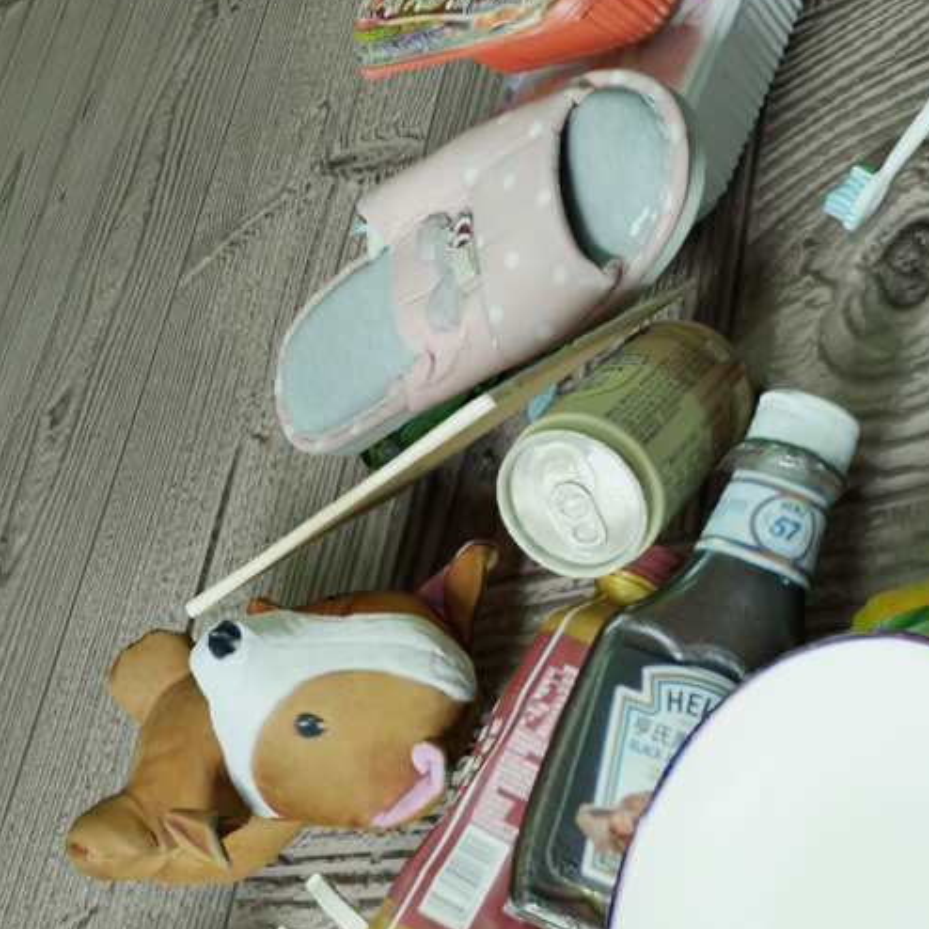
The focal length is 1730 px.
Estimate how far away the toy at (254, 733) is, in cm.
71.2
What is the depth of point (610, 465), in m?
0.59
